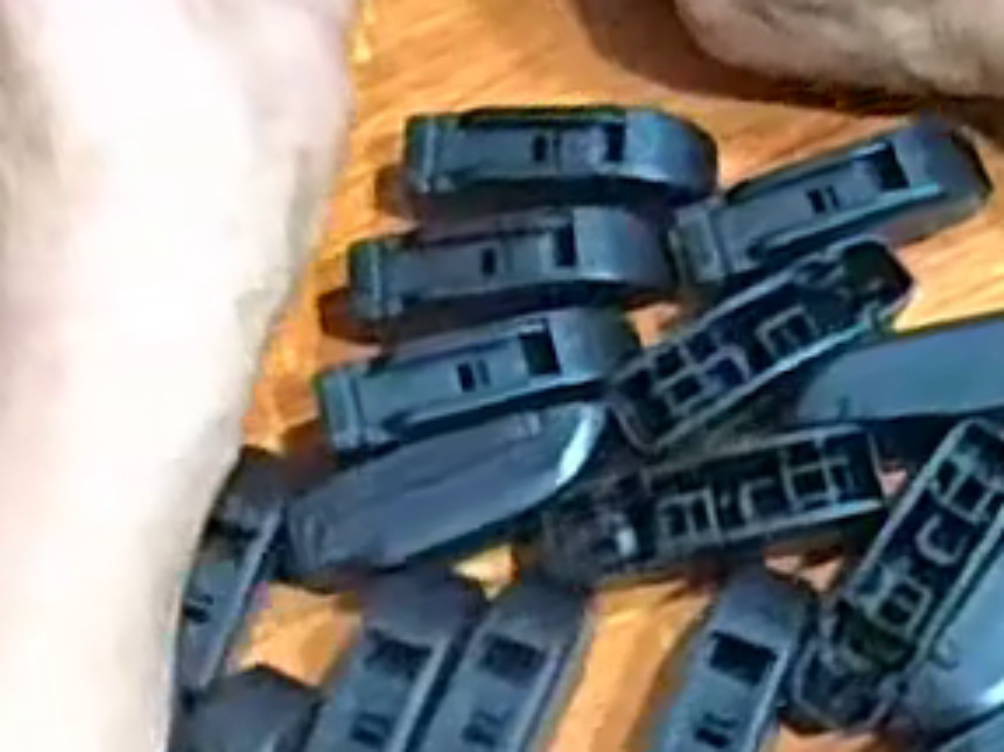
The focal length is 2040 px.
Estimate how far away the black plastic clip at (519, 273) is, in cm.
36.2
